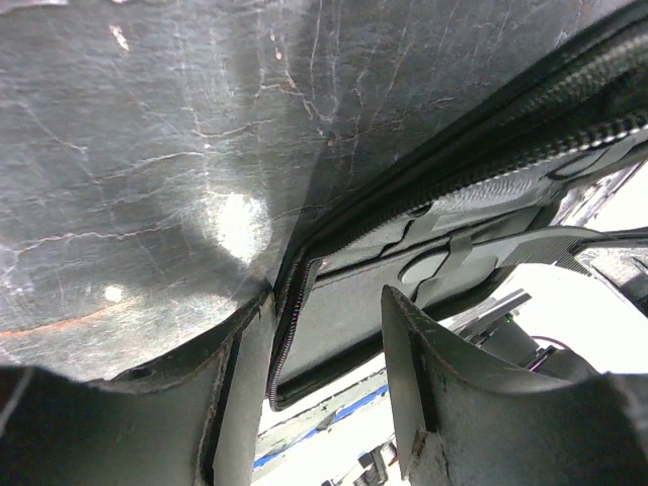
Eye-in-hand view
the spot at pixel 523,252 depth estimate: 269 mm
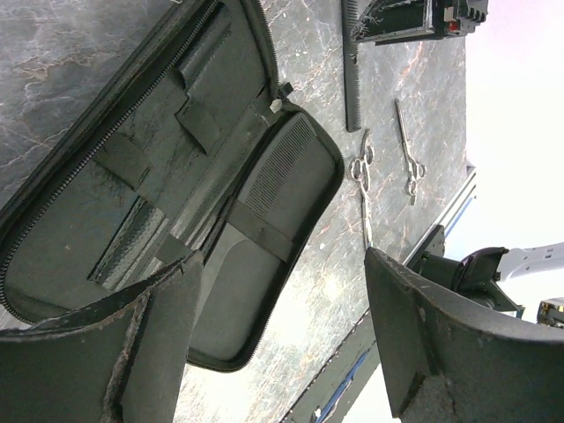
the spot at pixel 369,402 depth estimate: 532 mm
